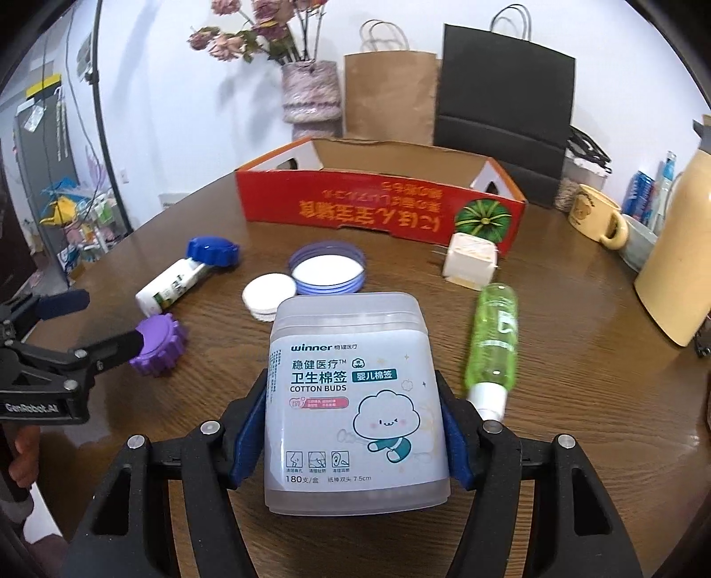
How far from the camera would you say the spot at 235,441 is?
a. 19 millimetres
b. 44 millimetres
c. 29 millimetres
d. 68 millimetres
d
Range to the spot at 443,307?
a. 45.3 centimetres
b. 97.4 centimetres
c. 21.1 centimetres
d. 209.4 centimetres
c
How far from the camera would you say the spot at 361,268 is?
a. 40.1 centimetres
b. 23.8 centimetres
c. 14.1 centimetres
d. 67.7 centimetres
b
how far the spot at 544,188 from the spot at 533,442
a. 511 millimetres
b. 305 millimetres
a
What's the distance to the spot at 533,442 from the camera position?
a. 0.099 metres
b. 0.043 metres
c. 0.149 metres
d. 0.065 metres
d
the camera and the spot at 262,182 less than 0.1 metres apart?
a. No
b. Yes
a
